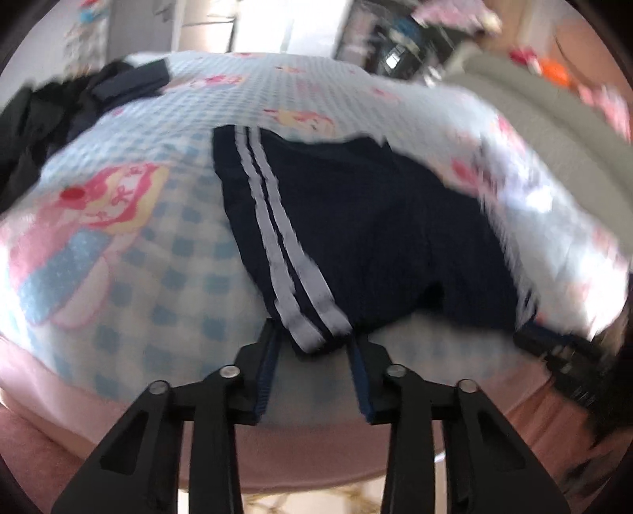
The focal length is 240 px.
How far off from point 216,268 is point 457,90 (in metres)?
1.27

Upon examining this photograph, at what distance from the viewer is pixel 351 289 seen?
148 millimetres

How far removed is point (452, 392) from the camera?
6.6 centimetres

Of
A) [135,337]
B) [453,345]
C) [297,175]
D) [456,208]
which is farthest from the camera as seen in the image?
[456,208]

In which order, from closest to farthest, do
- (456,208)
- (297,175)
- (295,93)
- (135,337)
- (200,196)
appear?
1. (135,337)
2. (200,196)
3. (297,175)
4. (456,208)
5. (295,93)

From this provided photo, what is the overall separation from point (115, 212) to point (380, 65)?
2.20 metres

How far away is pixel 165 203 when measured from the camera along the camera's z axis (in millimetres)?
163

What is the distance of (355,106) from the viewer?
509 mm

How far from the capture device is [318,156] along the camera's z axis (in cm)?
23.8

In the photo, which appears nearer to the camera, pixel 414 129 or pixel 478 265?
pixel 478 265

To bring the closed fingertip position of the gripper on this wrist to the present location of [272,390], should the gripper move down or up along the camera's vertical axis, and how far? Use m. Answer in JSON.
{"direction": "down", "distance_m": 0.032}

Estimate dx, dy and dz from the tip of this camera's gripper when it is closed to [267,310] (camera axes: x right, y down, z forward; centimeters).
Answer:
(-2.5, -0.6, 0.9)

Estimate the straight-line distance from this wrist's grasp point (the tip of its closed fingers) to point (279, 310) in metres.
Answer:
0.02

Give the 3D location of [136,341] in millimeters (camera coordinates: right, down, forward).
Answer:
(-90, 41, 98)

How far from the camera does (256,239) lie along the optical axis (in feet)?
0.53

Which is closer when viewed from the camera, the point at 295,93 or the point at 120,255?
the point at 120,255

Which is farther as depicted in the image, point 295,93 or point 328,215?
point 295,93

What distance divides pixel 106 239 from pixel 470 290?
284 mm

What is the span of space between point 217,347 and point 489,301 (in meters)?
0.23

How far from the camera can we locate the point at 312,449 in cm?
9.8

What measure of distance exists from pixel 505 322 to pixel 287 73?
881mm

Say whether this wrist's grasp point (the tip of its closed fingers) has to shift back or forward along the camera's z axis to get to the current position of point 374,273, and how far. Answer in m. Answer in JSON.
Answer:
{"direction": "forward", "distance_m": 0.032}

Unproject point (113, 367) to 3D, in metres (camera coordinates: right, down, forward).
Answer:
(-0.099, 0.052, 0.083)

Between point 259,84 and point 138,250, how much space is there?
568 mm

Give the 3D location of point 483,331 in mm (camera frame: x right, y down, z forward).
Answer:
(152, 62, 170)

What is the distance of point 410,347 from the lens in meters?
0.15

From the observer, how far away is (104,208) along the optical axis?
0.460ft
